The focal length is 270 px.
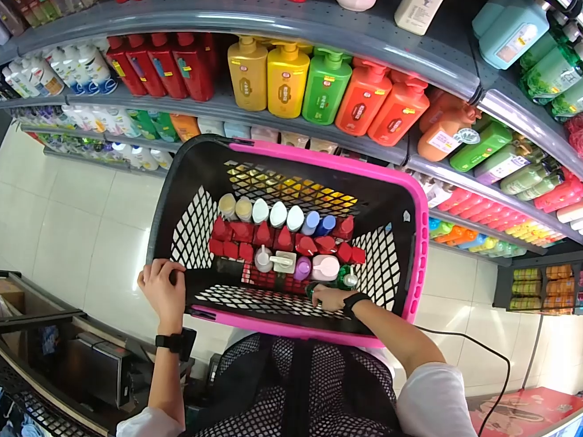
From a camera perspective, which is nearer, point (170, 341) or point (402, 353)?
point (402, 353)

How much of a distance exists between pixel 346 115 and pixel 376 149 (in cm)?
16.3

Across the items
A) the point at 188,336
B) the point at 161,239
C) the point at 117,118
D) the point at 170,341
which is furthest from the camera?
the point at 117,118

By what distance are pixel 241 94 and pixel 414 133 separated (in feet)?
1.613

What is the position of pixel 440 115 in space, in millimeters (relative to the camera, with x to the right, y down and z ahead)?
(377, -266, 580)

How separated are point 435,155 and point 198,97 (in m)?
0.663

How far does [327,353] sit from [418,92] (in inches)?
21.16

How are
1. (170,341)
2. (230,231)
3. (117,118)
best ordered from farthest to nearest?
(117,118) > (230,231) > (170,341)

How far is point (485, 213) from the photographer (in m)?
0.885

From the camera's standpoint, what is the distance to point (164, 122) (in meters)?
0.864

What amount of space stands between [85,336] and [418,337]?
4.863 feet

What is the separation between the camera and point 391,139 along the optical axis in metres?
0.644

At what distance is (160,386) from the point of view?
1.177ft

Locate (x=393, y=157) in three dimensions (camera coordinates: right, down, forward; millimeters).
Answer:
(287, -174, 720)

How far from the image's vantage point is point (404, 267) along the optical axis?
1.880 ft

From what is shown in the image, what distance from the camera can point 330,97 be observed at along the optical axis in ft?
1.859

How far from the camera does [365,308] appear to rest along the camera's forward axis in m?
0.493

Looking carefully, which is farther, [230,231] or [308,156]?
[230,231]

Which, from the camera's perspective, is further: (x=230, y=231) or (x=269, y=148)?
(x=230, y=231)

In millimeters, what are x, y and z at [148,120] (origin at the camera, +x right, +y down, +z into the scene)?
(-534, -367, 865)

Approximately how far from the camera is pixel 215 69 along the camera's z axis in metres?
0.629

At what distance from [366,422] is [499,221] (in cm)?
110.7

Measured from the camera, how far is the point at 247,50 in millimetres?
484
